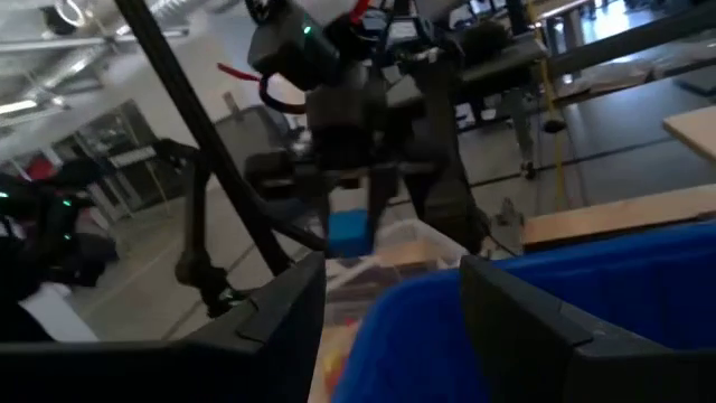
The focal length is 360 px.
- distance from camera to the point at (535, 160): 239.2 cm.
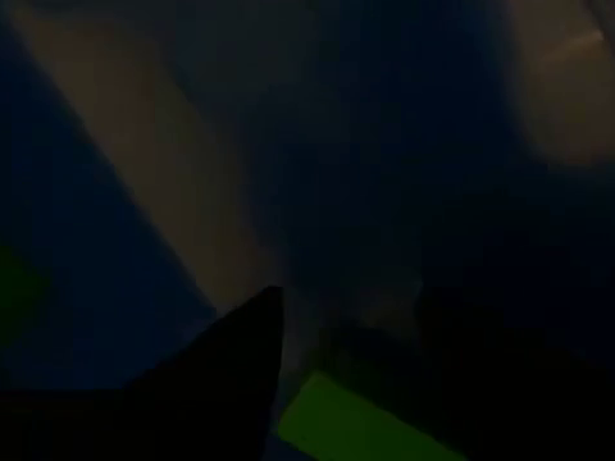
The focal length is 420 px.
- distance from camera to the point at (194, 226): 10.8 cm.
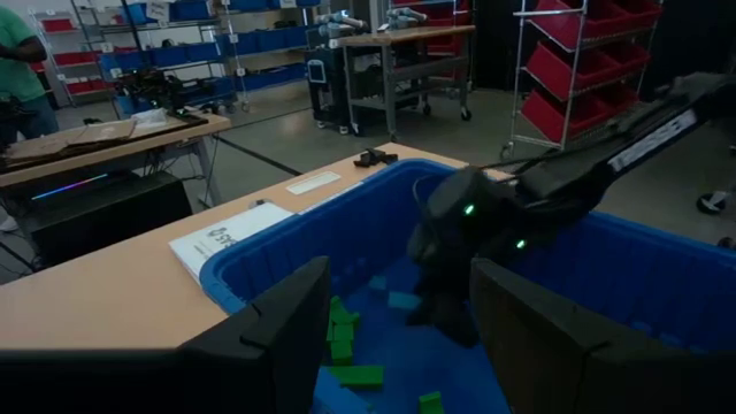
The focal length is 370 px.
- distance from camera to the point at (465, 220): 41.5 cm.
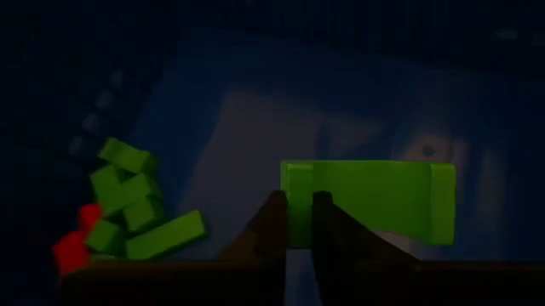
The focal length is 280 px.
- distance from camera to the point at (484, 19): 26.8 cm.
